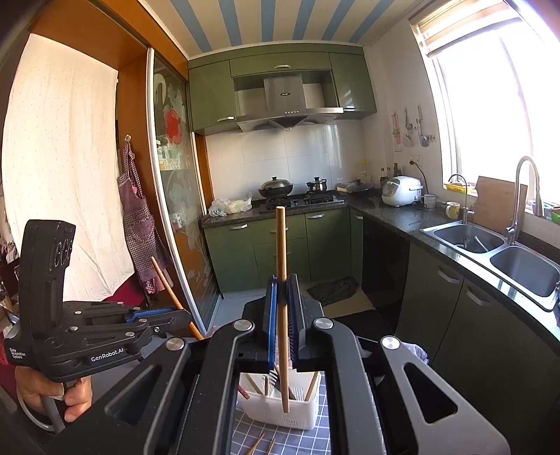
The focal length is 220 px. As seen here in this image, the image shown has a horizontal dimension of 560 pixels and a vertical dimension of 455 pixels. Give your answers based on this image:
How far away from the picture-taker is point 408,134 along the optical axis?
4.634 feet

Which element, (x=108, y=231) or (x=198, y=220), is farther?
(x=198, y=220)

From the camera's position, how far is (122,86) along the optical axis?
91.9 cm

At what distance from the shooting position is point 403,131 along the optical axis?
4.829 ft

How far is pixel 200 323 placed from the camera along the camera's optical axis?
137.2 cm

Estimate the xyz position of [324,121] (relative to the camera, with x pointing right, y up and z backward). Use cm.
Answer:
(47.6, 112.8, -199.4)

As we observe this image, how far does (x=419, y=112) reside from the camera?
1200mm

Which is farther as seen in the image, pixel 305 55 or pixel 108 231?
pixel 305 55

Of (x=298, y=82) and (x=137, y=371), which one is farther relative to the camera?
(x=298, y=82)

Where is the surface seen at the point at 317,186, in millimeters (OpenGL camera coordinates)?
(366, 416, -1956)

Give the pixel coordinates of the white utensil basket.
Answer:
(280,410)

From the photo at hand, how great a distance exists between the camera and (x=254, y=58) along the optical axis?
1486 mm

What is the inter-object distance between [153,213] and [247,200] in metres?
0.97

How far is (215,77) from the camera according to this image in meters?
1.53

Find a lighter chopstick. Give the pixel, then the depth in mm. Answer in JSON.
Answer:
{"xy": [280, 280], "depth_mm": 116}

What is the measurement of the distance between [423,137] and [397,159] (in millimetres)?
415

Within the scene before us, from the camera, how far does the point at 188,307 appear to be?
1.33 metres

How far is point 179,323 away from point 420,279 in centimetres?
104.7

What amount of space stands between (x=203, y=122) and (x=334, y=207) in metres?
1.37
